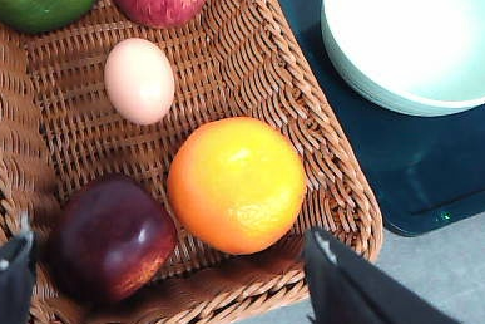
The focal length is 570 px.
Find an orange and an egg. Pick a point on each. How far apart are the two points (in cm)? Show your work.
Orange: pixel (237, 173), depth ≈ 30.2 cm
Egg: pixel (139, 75), depth ≈ 34.8 cm
Offset in the image plane ≈ 7.8 cm
Depth offset = 34.8 - 30.2 = 4.6 cm
Distance = √(offset in the image plane² + depth offset²) = √(7.8² + 4.6²) = 9.1 cm
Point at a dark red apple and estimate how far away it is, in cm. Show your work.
Position in the image: (114, 235)
Opposite edges: (63, 289), (150, 196)
Size in pixels = √((150 - 63)² + (289 - 196)²) = 127 px
Physical size ≈ 6.4 cm
Distance = focal length × physical size / size in pixels = 570 × 6.4 / 127 = 28.7 cm
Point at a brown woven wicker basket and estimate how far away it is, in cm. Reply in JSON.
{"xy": [50, 132], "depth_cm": 36.8}
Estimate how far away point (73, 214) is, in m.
0.29
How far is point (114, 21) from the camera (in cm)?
41.2
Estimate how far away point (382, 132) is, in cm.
40.2
